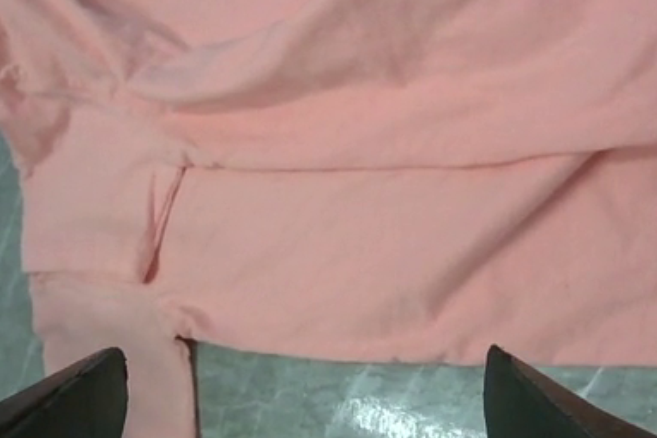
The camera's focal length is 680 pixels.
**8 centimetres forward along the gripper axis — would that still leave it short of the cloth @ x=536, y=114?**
yes

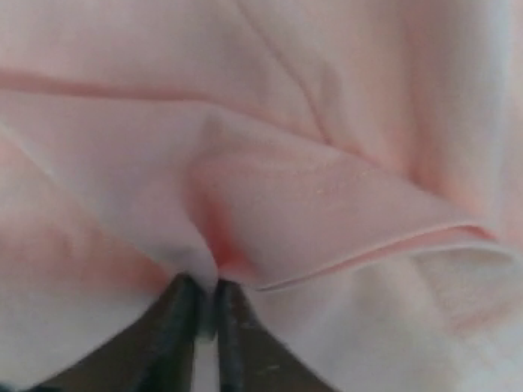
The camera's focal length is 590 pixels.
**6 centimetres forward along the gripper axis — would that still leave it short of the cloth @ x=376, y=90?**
no

